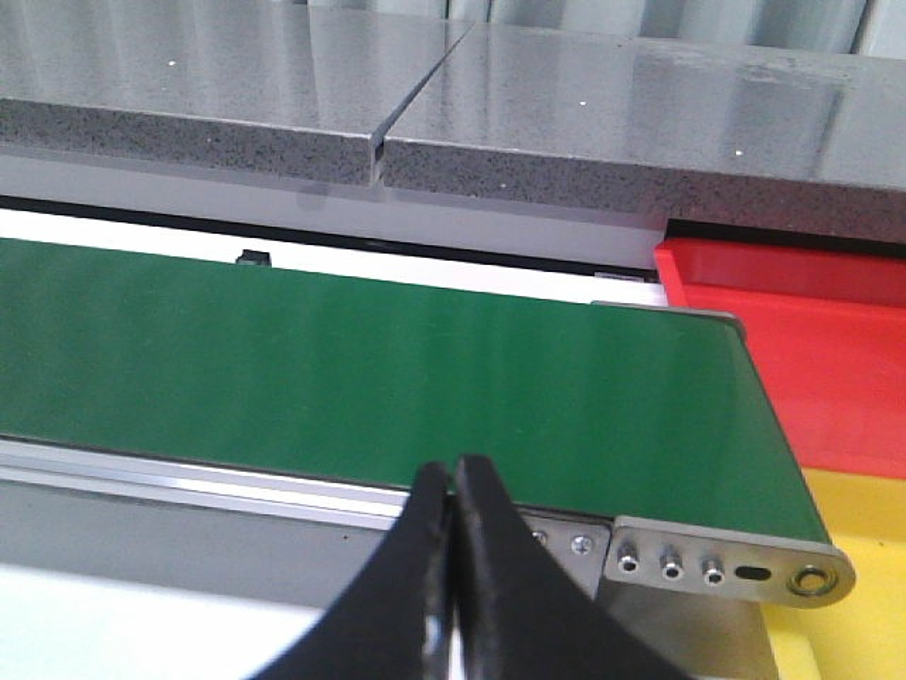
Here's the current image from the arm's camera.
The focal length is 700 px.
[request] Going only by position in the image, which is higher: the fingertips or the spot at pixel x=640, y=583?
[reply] The fingertips
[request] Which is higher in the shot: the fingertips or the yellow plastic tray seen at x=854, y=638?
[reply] The fingertips
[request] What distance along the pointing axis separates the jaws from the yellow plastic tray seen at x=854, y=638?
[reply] Approximately 12.4 cm
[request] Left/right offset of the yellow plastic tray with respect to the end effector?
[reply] 16.0 cm right
